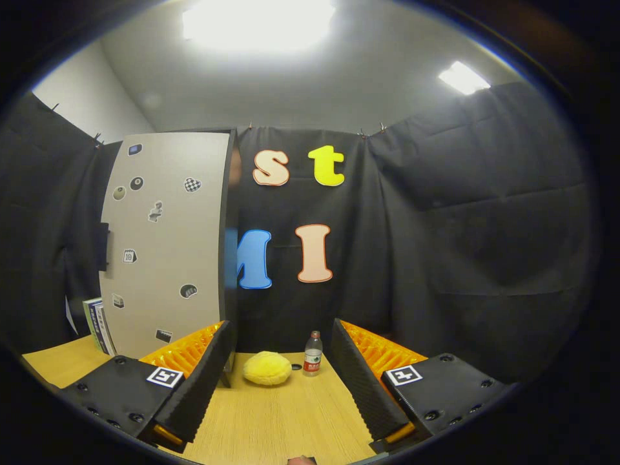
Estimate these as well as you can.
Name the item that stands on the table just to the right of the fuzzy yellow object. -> A clear bottle with a red and white label stands there.
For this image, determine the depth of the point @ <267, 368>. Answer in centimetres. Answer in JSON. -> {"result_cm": 53.8}
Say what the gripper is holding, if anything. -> The gripper is open and isn't holding anything.
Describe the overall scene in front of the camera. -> A wooden table stands in a room hung with black curtains, under bright ceiling lights. Large colourful letters hang on the back curtain, and a tall pale panel covered in stickers stands on the left. Some items sit on the table beyond a pair of black and orange gripper fingers.
